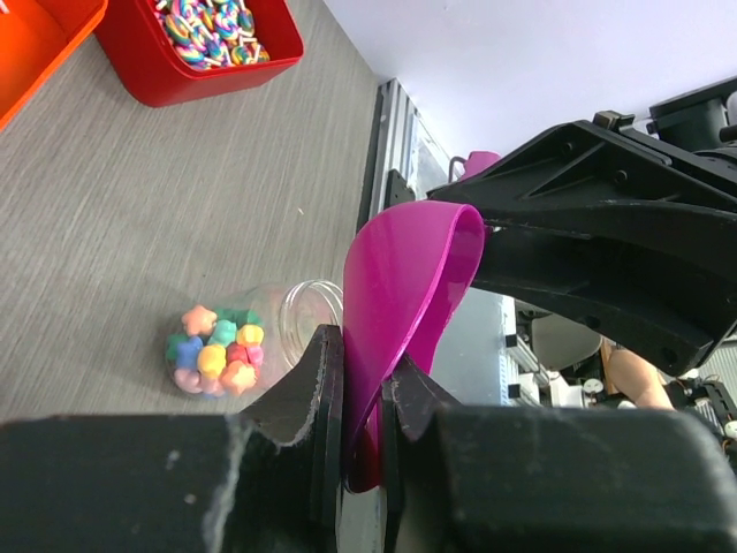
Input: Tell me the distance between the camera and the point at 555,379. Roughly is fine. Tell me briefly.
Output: 116 cm, roughly.
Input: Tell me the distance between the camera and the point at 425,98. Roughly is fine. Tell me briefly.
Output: 83 cm, roughly.
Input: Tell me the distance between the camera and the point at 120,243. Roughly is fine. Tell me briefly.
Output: 32 cm, roughly.
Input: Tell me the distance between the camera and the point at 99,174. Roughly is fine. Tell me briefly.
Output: 31 cm, roughly.
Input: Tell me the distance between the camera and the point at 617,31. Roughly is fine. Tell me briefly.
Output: 69 cm, roughly.
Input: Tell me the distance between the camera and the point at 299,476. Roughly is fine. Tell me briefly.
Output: 5 cm, roughly.
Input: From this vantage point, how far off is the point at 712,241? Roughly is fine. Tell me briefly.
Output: 16 cm.
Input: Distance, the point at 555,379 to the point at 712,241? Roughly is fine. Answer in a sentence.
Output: The distance is about 109 cm.
